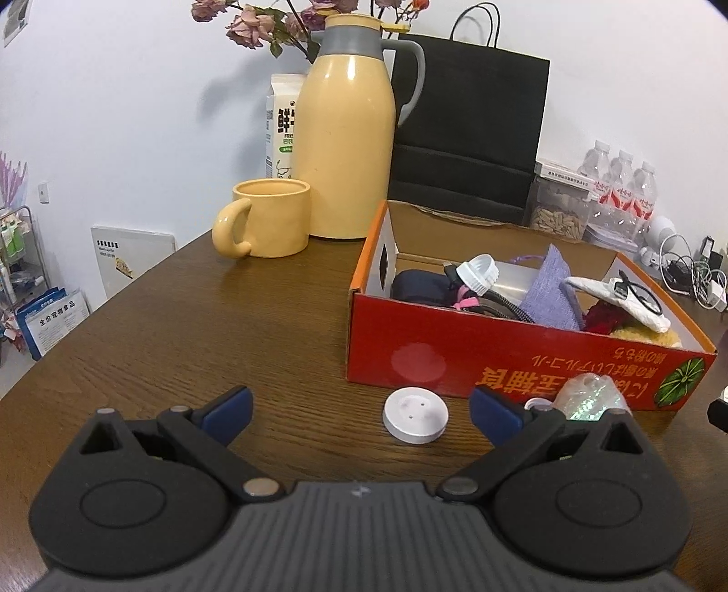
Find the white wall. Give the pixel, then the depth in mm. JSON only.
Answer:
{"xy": [136, 114], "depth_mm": 659}

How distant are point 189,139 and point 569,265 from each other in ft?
2.71

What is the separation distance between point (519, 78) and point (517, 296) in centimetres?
37.8

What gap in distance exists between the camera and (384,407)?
7.91 inches

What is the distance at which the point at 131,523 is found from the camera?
0.04m

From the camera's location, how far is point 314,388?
0.732ft

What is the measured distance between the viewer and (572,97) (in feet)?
1.56

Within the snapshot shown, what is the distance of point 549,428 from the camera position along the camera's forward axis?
0.261 ft

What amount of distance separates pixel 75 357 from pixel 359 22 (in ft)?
1.58

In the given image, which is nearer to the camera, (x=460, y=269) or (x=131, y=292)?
(x=460, y=269)

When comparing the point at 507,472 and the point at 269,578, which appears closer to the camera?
the point at 269,578

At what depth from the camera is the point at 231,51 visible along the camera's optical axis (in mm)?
557

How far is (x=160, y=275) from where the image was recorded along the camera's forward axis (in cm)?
33.4

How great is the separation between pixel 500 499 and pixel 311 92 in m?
0.44

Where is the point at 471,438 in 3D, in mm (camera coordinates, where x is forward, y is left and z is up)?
(194, -69, -84)

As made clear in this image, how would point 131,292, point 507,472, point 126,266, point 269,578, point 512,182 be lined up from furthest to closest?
point 126,266
point 512,182
point 131,292
point 507,472
point 269,578

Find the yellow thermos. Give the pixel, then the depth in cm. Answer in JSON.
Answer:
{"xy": [346, 136], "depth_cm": 38.3}

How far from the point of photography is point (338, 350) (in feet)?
0.85

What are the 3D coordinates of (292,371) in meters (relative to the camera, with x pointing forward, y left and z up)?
(0.234, 0.049, -0.048)
